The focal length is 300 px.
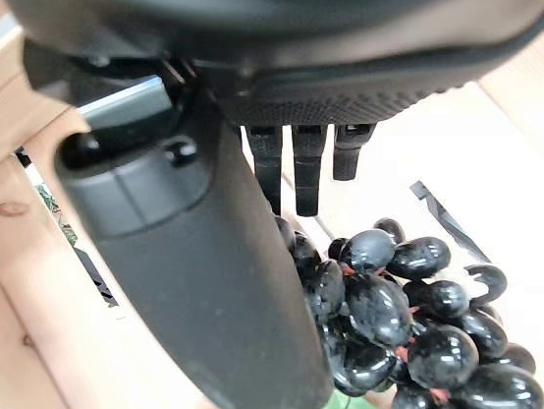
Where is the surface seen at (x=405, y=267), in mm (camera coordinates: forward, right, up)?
(118, 53, -25)

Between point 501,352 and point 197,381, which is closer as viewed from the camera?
point 197,381

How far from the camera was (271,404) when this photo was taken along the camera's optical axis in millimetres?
86

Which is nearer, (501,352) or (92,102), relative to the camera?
(92,102)

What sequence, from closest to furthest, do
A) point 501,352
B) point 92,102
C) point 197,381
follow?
point 92,102 → point 197,381 → point 501,352

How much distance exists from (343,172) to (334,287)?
8.0cm

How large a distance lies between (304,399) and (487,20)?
0.102m

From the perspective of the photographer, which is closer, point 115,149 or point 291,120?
point 115,149

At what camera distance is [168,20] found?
1.62 inches

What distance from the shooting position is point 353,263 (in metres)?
0.114

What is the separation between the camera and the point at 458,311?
108mm

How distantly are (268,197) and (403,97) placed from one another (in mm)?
93

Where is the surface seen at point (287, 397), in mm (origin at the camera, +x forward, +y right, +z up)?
(87, 4, -57)

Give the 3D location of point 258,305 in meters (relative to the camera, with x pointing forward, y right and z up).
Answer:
(0.067, -0.003, -0.023)

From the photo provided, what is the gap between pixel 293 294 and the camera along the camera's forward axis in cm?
7.6

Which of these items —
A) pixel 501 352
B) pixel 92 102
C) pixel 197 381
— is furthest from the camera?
pixel 501 352

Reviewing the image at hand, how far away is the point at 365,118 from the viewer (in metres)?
0.079

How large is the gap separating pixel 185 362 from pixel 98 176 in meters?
0.045

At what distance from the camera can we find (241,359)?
0.073m

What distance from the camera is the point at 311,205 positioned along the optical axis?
16.8 centimetres

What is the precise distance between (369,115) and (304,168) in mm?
70

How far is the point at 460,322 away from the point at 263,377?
3.02 inches

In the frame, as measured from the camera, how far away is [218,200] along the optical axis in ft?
0.184
